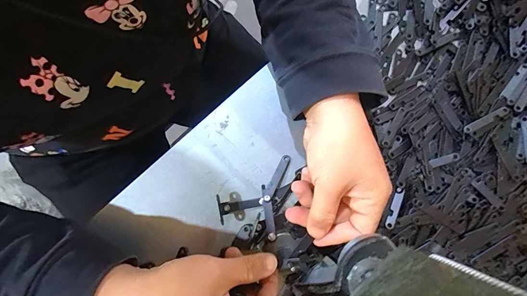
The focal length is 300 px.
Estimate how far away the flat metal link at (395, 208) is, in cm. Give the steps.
Endpoints: (401, 188), (387, 229)
True size ≈ 4.3 cm
Size in the image = √((401 - 387)² + (229 - 188)²) = 43 px
Depth = focal length · true size / size in the image = 300 · 4.3 / 43 = 30.0 cm
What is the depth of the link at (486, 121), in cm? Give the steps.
Endpoints: (464, 133), (510, 109)
True size ≈ 5.4 cm
Size in the image = √((510 - 464)² + (133 - 109)²) = 52 px
Depth = focal length · true size / size in the image = 300 · 5.4 / 52 = 31.2 cm
